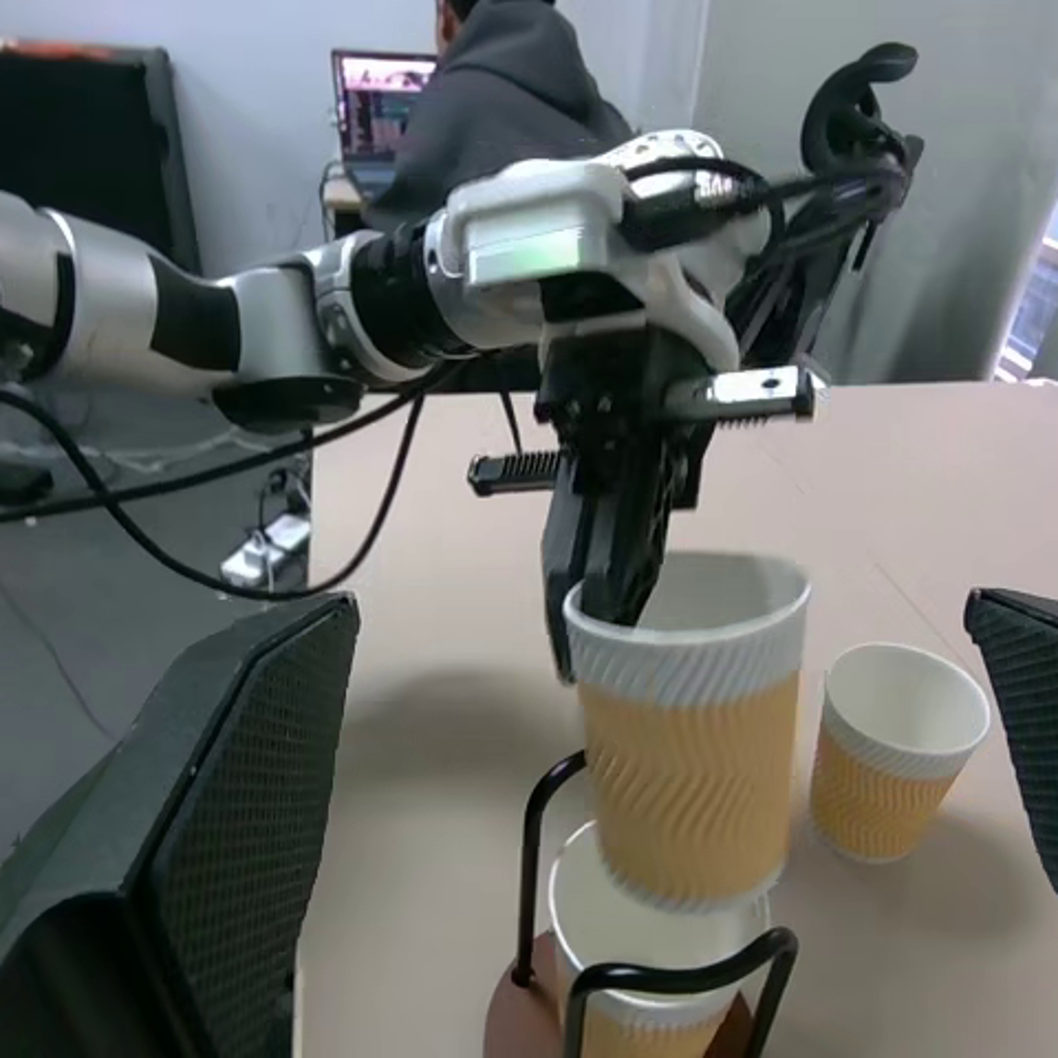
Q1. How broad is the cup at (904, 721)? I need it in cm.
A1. About 6.1 centimeters across.

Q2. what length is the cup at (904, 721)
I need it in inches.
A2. It's about 3.9 inches long.

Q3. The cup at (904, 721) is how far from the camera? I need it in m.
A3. Somewhere near 0.405 meters.

